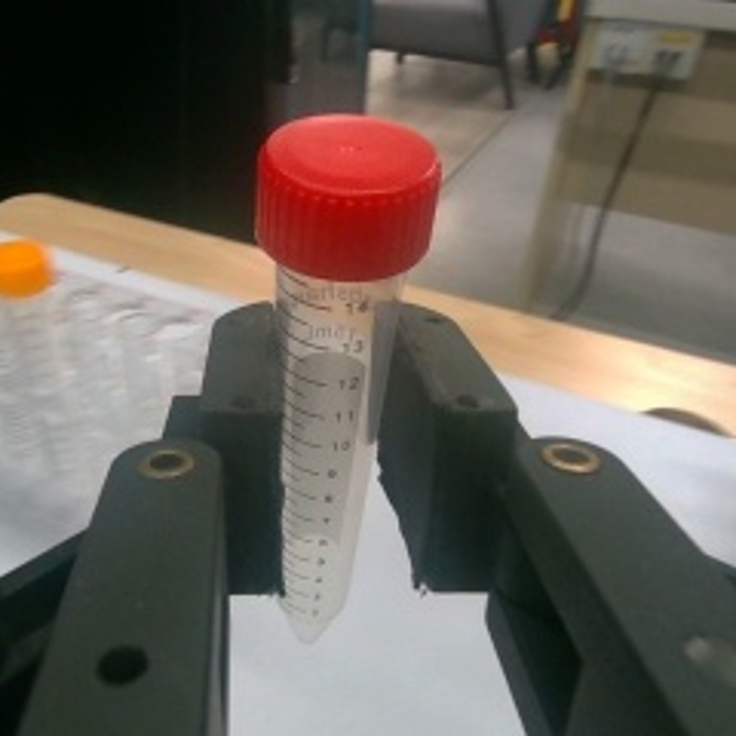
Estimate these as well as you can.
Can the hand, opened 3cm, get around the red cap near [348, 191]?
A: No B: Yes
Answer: B
